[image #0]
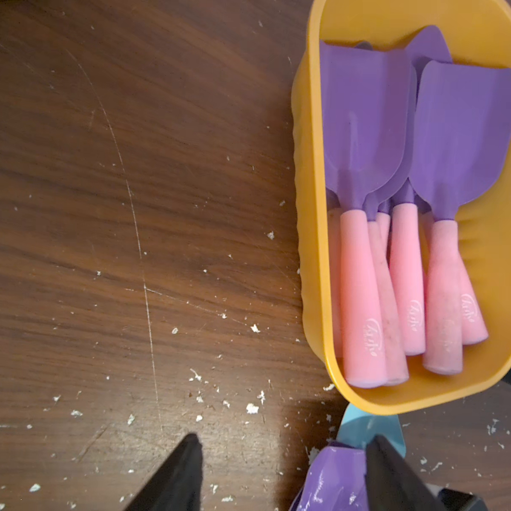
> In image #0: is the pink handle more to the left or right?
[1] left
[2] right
2
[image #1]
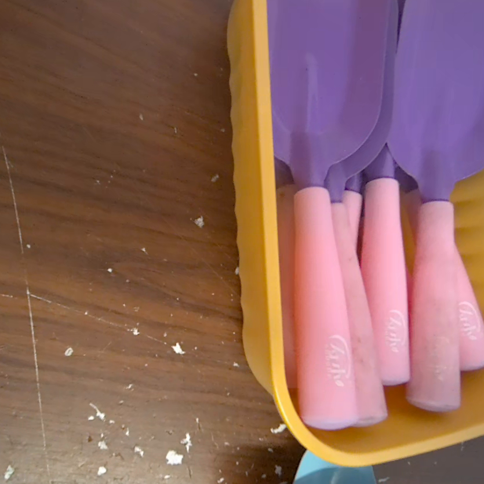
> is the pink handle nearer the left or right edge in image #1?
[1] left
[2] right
2
